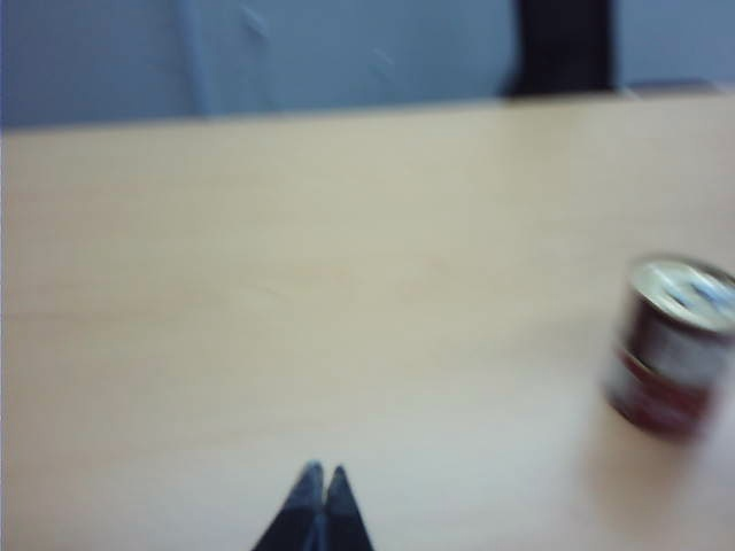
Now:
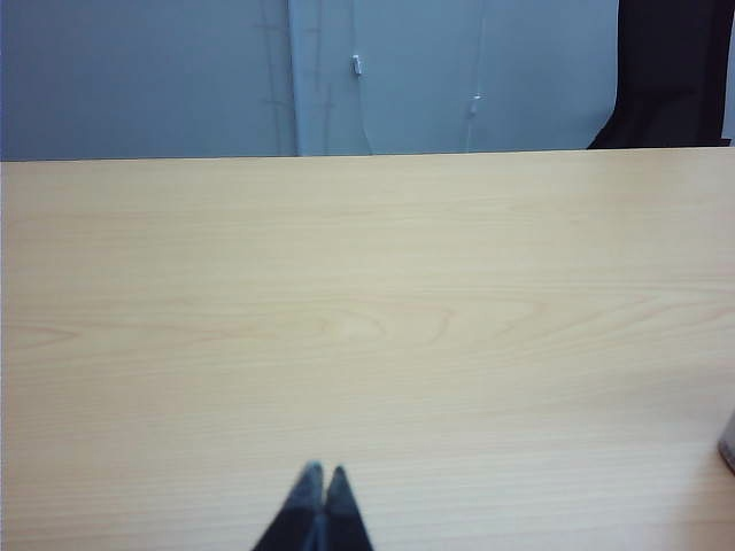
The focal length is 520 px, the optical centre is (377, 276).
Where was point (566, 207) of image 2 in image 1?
[470, 163]
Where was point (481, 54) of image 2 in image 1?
[386, 9]
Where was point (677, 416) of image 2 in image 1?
[573, 361]
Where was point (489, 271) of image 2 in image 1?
[395, 233]
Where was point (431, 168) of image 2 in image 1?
[335, 129]
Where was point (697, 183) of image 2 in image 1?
[592, 132]
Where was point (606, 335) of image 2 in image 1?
[508, 288]
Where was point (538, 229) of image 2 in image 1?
[442, 187]
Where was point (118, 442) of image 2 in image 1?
out of view
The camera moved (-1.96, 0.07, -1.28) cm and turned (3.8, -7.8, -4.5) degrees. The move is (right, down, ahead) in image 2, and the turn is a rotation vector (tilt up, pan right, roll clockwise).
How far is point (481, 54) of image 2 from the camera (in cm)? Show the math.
In image 1: (386, 9)
Lens distortion: small
With the camera's turn undone = (386, 9) rotated by (-3.8, 7.8, 4.5) degrees = (475, 52)
Shift in x = 475 − 481 = -6 px, too small to triangulate
Depth ≈ 181.6 cm
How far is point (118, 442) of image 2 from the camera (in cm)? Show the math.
In image 1: out of view, so can't triangulate
Depth ≈ 28.9 cm
